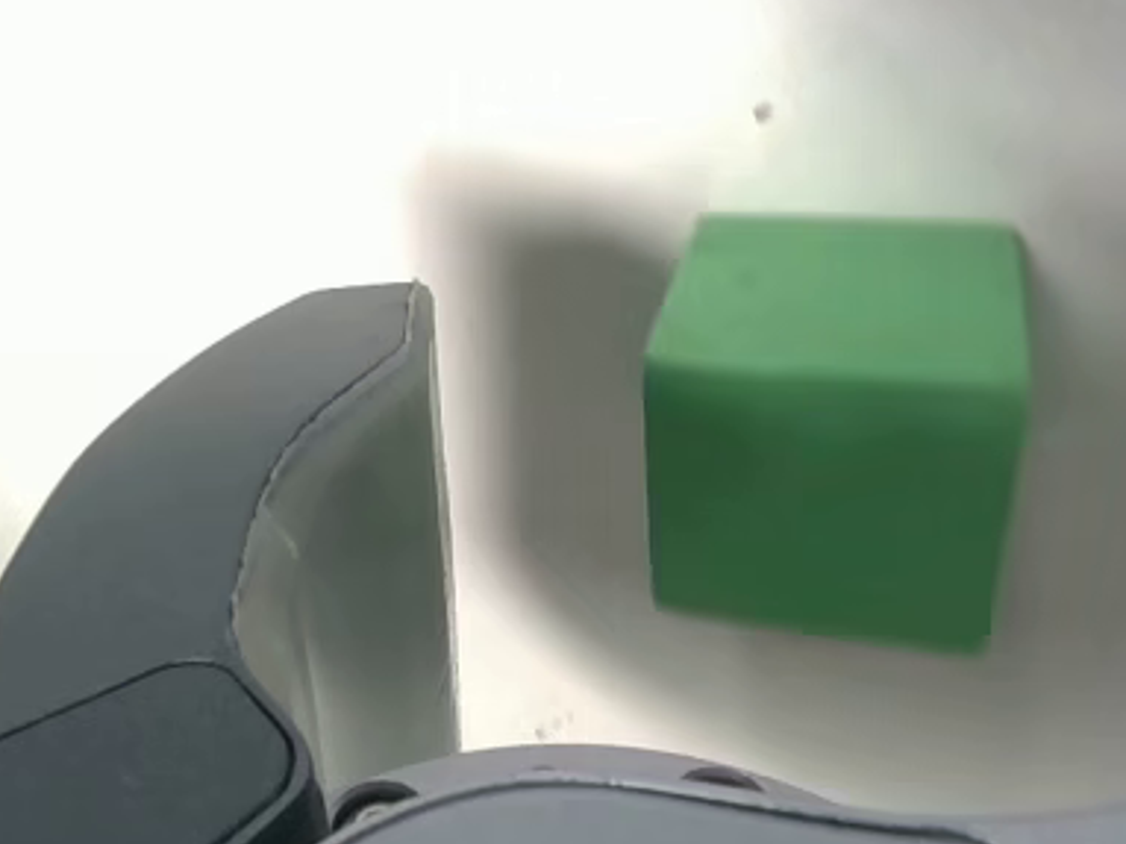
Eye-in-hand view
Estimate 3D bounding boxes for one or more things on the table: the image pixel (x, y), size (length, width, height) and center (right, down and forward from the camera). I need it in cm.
1. green cube: [836, 413]; [3.9, 3.8, 4.1]; [3.5, -0.2, 15.3] cm

